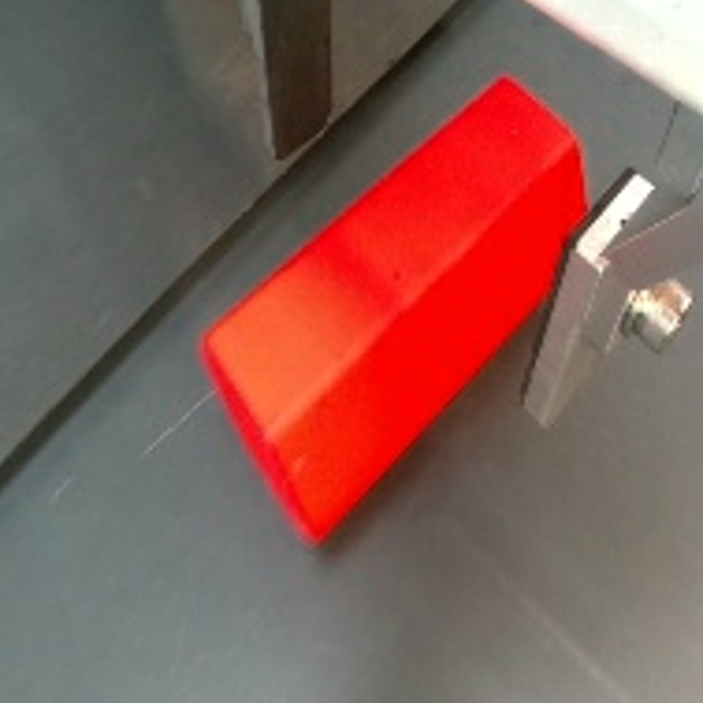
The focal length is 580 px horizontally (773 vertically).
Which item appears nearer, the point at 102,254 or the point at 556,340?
the point at 556,340

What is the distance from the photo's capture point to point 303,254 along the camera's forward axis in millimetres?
140

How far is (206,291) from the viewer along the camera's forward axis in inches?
7.62

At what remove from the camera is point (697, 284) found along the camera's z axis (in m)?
0.183

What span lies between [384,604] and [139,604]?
6.4 centimetres

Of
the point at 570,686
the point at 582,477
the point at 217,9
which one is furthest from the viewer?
the point at 217,9

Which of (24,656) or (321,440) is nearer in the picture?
(321,440)

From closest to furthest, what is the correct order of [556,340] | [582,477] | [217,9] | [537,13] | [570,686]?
[556,340], [570,686], [582,477], [217,9], [537,13]

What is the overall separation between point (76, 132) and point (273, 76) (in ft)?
0.199

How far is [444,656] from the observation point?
0.144m

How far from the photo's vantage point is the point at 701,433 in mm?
163

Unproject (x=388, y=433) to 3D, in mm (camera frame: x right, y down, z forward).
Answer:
(9, 15, 138)

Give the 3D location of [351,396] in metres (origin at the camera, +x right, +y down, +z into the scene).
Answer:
(0.000, 0.007, 0.129)

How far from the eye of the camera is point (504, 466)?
0.534 feet

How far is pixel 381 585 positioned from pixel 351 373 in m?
0.049

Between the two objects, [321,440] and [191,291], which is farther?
[191,291]

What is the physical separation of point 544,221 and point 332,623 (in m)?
0.095

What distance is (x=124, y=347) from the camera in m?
0.183

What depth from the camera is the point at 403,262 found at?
5.40 inches

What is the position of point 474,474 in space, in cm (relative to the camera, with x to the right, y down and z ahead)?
(3.5, 2.6, 16.2)

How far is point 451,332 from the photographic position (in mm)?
142

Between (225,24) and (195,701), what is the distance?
0.150m
